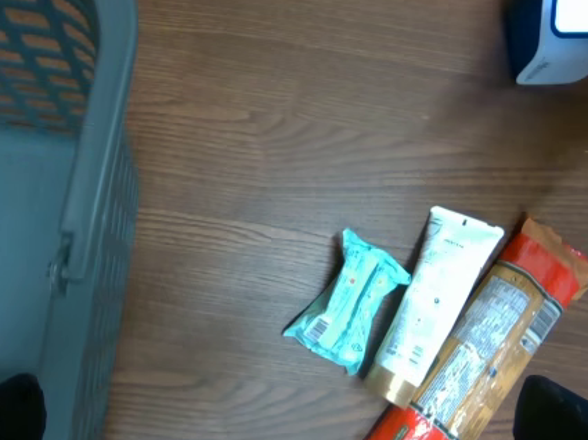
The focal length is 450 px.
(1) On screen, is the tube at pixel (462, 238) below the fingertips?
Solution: no
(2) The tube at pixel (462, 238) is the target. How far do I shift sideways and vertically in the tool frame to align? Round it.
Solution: right 8 in, down 5 in
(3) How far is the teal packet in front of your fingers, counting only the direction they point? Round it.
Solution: roughly 11 in
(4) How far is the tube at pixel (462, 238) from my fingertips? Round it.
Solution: roughly 17 in
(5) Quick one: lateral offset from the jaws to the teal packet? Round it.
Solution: right 2 in
